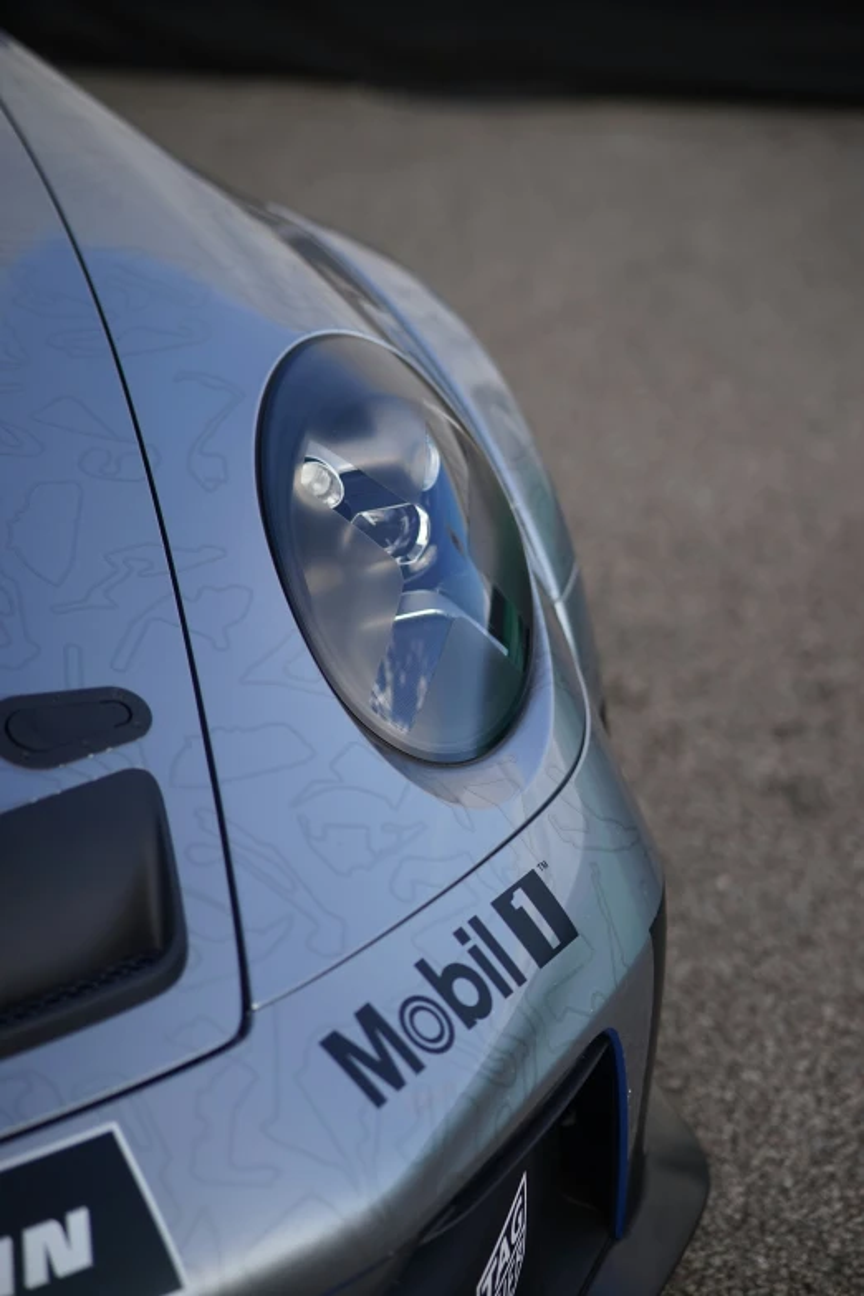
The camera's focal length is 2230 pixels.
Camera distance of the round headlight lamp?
1.35m
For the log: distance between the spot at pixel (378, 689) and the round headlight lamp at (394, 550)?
0.10m
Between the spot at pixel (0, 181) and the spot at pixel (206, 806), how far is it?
0.51m
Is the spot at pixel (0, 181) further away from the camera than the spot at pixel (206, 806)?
yes
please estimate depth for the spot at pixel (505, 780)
1.28m
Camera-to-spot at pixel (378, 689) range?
1.29m
